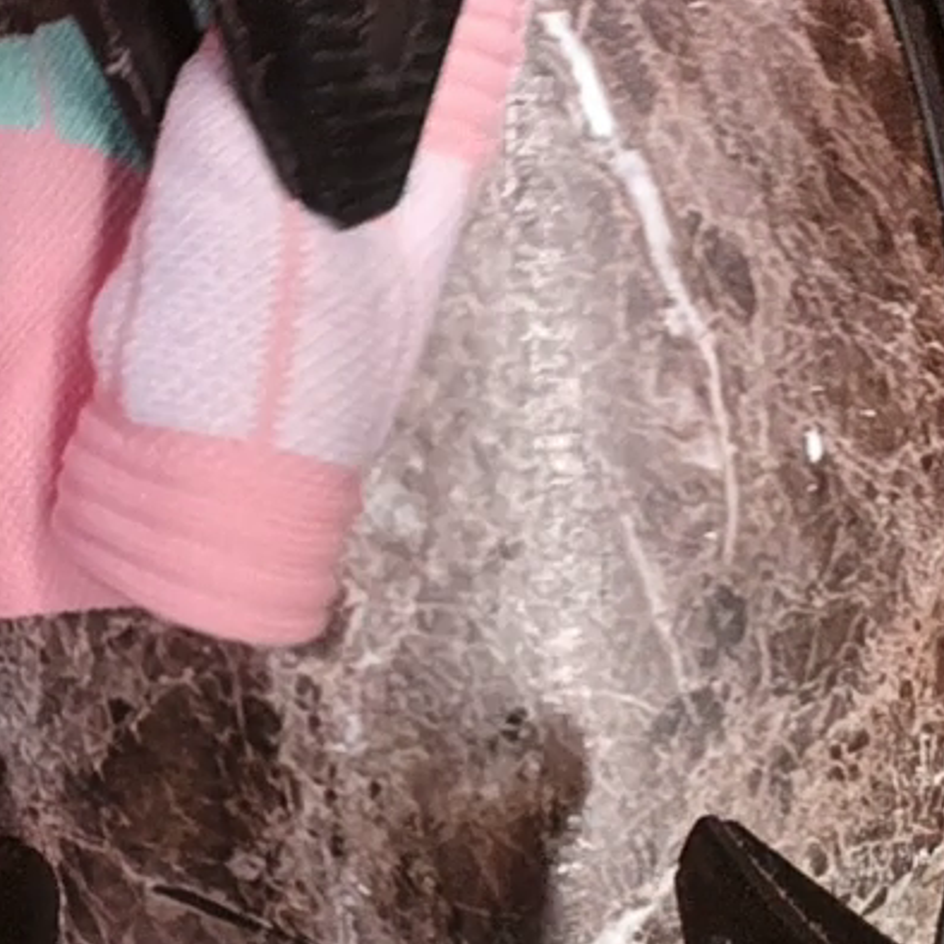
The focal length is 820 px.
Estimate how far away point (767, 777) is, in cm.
11.9
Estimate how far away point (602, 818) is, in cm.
11.5
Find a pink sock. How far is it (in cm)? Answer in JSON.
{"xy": [257, 331], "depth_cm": 7.8}
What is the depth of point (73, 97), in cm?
9.7
